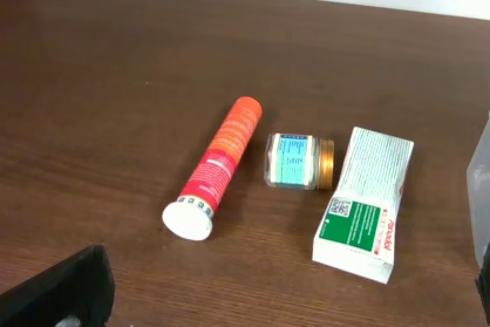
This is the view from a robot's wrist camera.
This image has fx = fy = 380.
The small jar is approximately 50 millimeters in width.
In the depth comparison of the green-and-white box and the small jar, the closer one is the green-and-white box.
